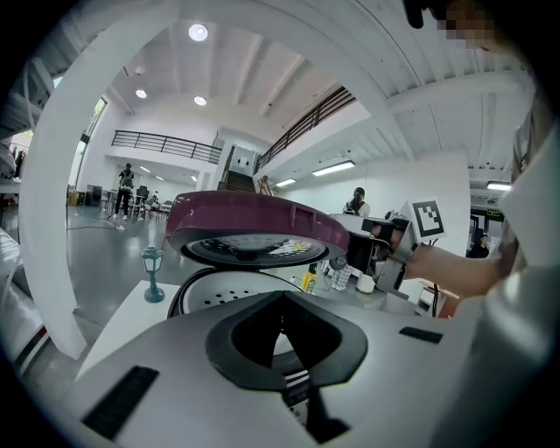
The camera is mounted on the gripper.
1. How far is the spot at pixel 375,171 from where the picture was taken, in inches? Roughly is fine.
92 inches.
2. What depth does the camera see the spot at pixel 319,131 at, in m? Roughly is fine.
2.13 meters.
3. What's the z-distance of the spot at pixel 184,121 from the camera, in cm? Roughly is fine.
443 centimeters.
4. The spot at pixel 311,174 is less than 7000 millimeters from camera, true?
Yep.
